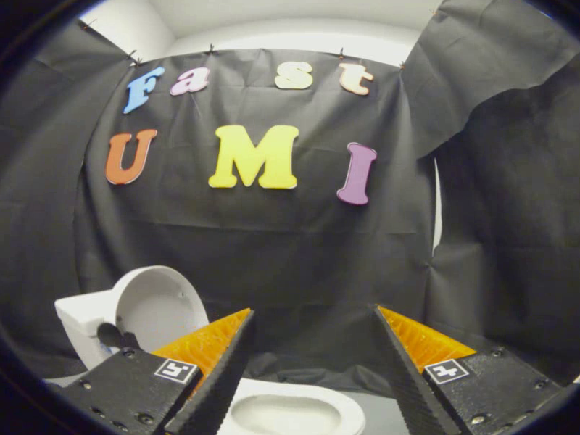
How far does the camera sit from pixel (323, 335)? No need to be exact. 1.05 meters.
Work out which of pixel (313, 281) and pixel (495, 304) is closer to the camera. Pixel (495, 304).
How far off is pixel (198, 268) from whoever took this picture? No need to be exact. 1.03 meters.
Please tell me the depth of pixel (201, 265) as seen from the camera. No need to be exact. 1.03 meters.
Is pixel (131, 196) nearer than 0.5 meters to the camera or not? Nope.
